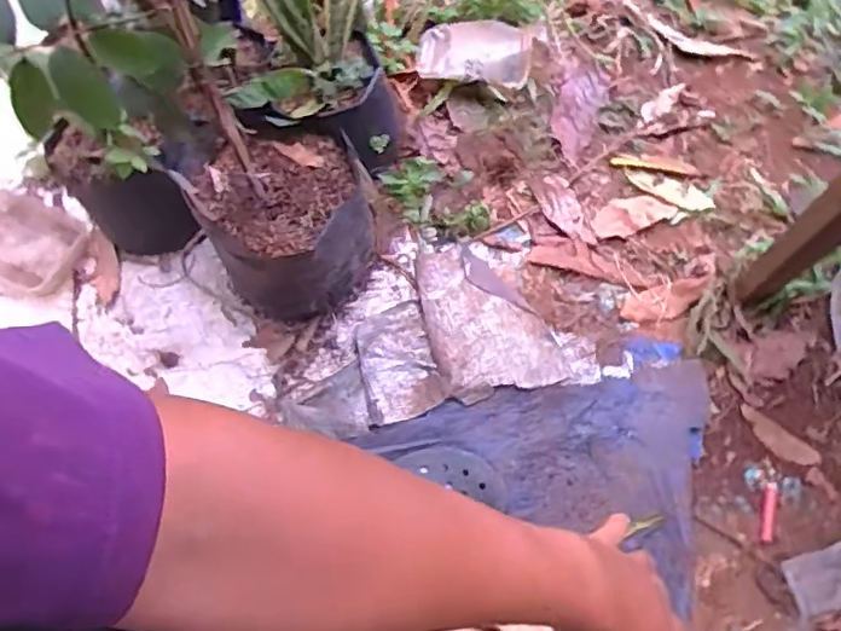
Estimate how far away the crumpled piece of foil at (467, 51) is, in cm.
94.5
